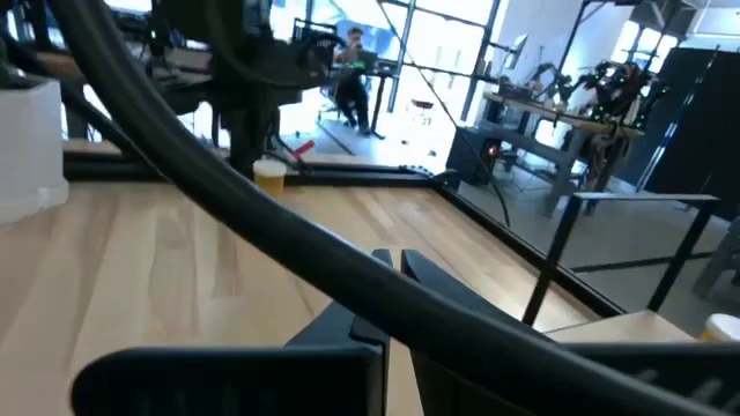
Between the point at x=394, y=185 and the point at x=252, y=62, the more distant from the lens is the point at x=394, y=185.
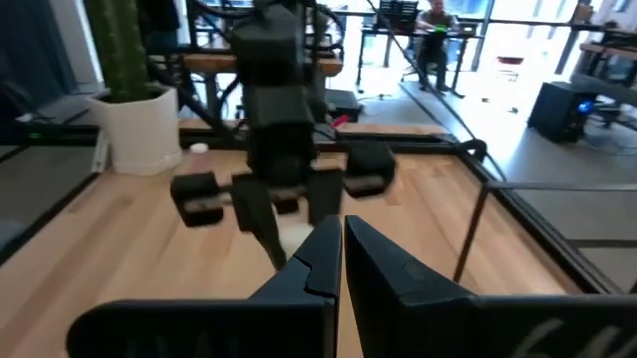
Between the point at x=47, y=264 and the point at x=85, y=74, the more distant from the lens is the point at x=85, y=74.
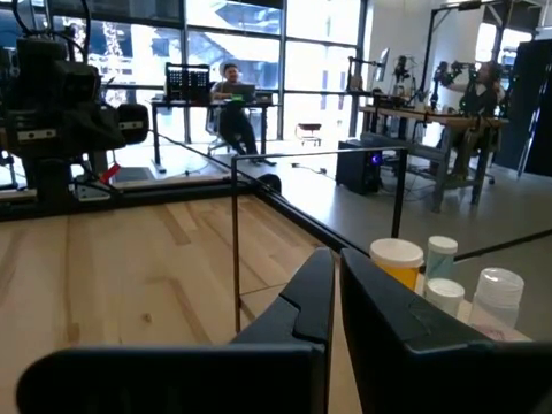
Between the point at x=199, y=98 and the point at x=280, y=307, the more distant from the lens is the point at x=199, y=98.
